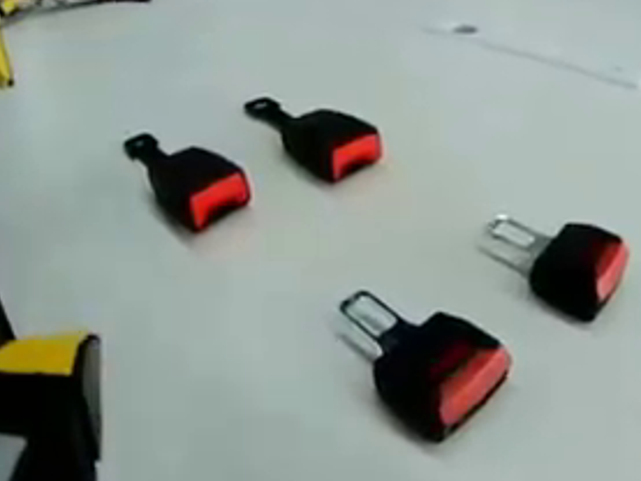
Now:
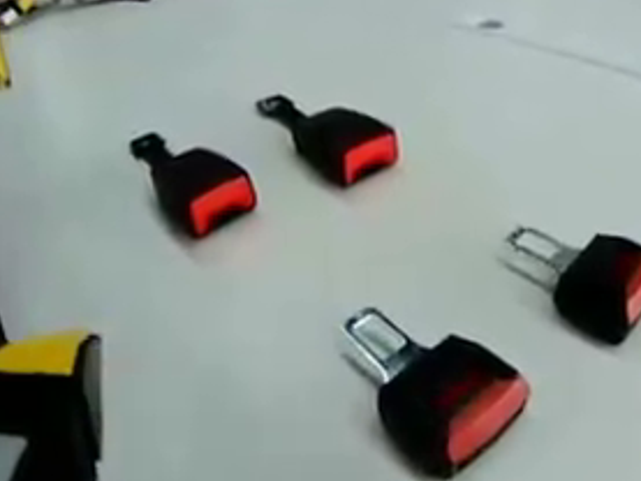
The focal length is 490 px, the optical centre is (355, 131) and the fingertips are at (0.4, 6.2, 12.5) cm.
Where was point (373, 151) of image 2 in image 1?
[358, 149]
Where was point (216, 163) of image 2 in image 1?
[211, 160]
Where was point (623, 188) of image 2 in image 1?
[596, 181]
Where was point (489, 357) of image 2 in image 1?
[474, 330]
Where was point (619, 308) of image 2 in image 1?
[589, 289]
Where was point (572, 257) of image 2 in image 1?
[545, 244]
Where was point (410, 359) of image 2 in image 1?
[401, 335]
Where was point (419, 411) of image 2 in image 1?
[412, 380]
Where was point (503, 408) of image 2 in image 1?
[488, 375]
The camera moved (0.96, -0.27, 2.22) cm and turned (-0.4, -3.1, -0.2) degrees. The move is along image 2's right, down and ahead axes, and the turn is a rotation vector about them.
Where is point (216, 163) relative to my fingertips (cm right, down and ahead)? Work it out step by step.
Match in image 1: (211, 160)
Lens distortion: small
Corrected for the turn = (211, 160) rotated by (0.4, 3.1, 0.2) degrees = (239, 156)
Shift in x = 239 − 216 = 23 px
Pixels from centre = 239 − 355 = -116 px
Depth = (focal length × move right − pixels from centre × move ahead) ÷ shift = (490 × 0.96 − (-116) × 2.22) ÷ 23 = (470.4 − (-257.52)) ÷ 23 = 727.92 ÷ 23 = 31.6 cm
Right of the camera ≈ -9.3 cm
Down from the camera ≈ 2.1 cm
From the fingertips = (right, down, depth) − fingertips = (-9.3, 2.1, 31.6) − (0.4, 6.2, 12.5) = (-9.7, -4.1, 19.1) cm
If I closed now, would that point be between the fingertips? no
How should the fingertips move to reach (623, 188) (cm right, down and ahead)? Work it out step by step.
Match in image 1: (596, 181)
Lens distortion: too large to triangulate
Estimated depth ≈ 30.5 cm
Right of the camera ≈ 18.8 cm
Down from the camera ≈ 4.0 cm
From the fingertips = (right, down, depth) − fingertips = (18.8, 4.0, 30.5) − (0.4, 6.2, 12.5) = (18.4, -2.2, 18.0) cm
If I closed now, would that point be between the fingertips? no
